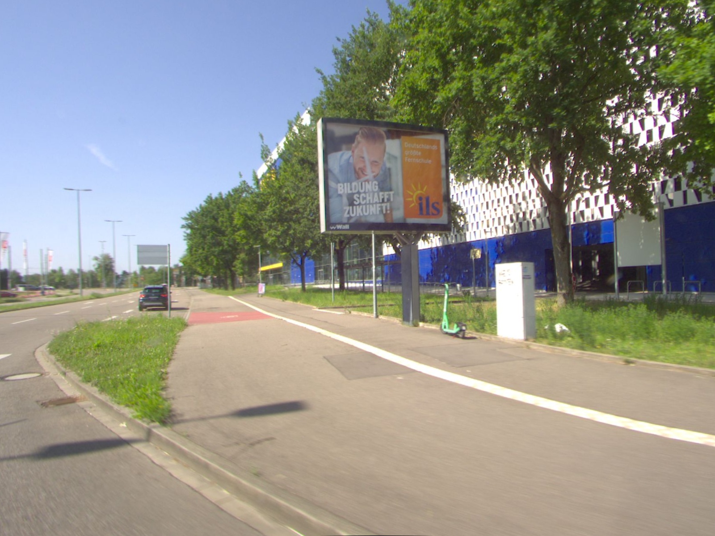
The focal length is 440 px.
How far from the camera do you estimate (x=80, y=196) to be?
51446mm

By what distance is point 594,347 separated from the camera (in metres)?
7.28

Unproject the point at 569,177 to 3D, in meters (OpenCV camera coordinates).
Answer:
(8.95, -3.70, 18.24)

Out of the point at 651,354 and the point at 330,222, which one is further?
the point at 330,222

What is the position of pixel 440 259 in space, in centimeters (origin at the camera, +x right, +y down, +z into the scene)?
(859, -82, 4483)

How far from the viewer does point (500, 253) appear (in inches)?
1446

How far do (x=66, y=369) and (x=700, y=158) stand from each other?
601 inches

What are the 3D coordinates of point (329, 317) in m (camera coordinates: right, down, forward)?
(-1.02, 1.73, 16.04)

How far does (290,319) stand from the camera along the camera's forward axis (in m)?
16.1

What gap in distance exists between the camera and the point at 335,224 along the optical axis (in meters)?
11.3

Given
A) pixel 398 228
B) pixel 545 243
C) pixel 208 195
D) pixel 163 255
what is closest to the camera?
pixel 398 228

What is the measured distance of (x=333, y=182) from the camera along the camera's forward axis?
11.4 meters

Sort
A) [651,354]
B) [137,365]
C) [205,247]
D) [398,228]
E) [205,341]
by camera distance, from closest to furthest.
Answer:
1. [651,354]
2. [137,365]
3. [205,341]
4. [398,228]
5. [205,247]

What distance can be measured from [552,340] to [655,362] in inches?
70.9

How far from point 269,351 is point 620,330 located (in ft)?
23.5

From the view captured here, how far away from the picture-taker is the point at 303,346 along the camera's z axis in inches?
360

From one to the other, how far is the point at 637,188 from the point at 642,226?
16.4 feet

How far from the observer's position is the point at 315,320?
1517cm

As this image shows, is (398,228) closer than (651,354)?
No

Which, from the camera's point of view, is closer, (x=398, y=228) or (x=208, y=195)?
(x=398, y=228)

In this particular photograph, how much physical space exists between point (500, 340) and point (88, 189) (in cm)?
5530

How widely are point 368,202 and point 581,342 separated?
6245mm

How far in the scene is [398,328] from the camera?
37.8 ft
